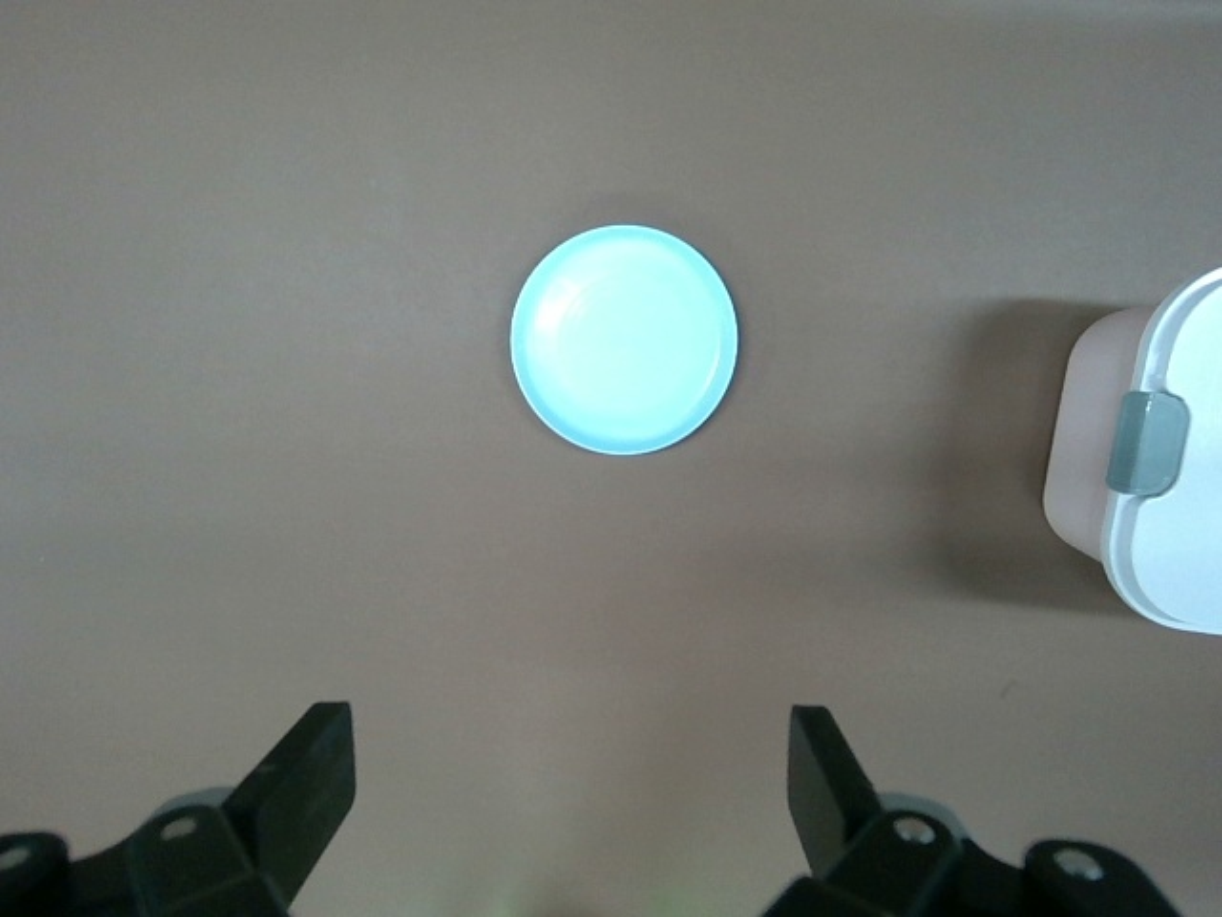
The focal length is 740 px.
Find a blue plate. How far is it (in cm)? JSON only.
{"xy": [625, 329], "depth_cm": 61.2}
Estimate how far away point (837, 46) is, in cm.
58.0
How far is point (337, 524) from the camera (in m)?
0.657
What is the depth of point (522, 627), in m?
0.662
